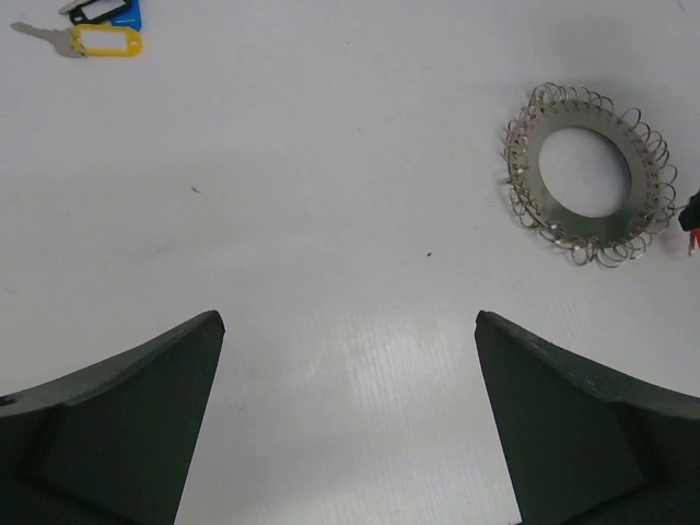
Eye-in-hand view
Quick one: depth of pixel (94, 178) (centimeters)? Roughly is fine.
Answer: about 29 cm
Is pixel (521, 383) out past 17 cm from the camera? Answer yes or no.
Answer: no
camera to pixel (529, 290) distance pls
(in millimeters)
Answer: about 335 mm
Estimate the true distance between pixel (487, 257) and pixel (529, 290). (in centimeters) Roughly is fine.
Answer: about 4 cm
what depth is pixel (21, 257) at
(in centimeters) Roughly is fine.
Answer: about 27 cm
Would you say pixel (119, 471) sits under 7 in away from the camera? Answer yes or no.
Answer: yes
